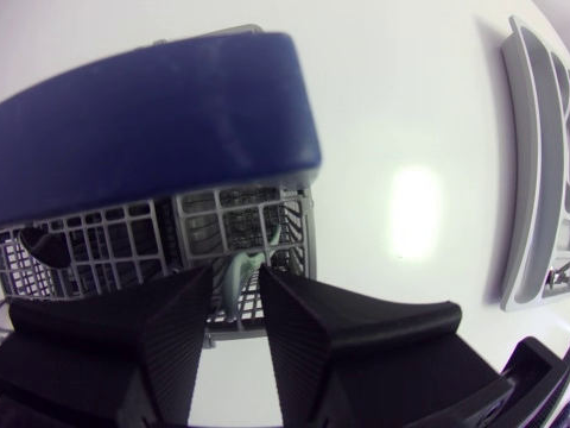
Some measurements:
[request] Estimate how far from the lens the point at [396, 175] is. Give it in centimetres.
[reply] Approximately 23.5 cm
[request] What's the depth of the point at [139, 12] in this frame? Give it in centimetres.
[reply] Approximately 21.1 cm
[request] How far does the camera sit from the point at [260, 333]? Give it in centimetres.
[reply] Approximately 11.7 cm
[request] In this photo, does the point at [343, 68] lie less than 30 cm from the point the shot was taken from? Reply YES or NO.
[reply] YES
